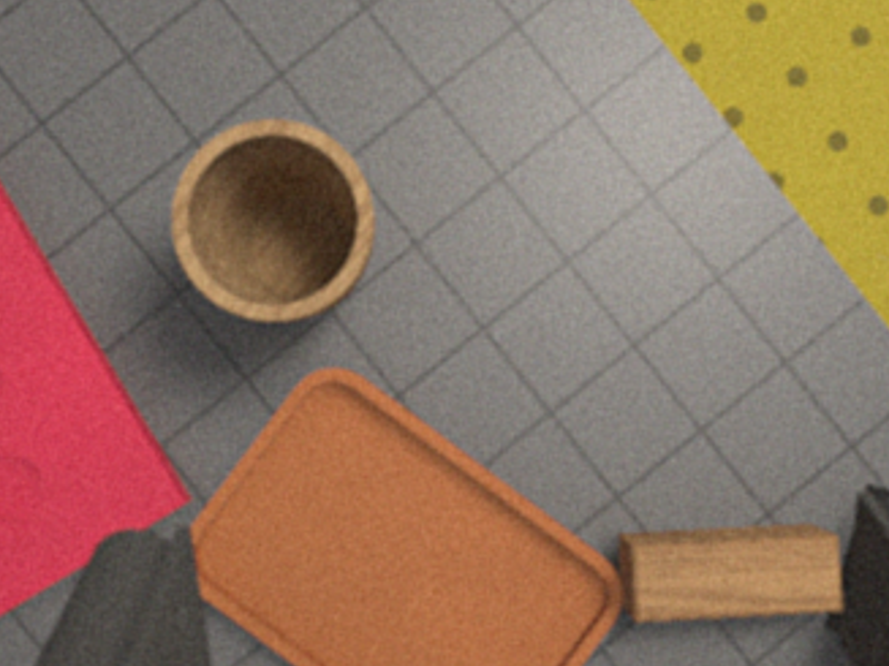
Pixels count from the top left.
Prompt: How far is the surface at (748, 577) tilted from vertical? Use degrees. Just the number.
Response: 90

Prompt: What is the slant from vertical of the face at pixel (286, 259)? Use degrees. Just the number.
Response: 90

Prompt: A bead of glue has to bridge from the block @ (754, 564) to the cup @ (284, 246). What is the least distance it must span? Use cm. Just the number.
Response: 13.4

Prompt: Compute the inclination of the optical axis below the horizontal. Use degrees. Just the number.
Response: 88

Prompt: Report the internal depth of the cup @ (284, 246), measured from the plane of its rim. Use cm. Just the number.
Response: 7.6

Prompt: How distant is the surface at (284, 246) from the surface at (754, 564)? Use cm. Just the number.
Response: 20.7

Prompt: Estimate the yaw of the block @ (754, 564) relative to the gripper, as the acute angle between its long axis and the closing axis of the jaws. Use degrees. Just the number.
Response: 0

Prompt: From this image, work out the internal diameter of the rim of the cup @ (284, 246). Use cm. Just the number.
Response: 5.2

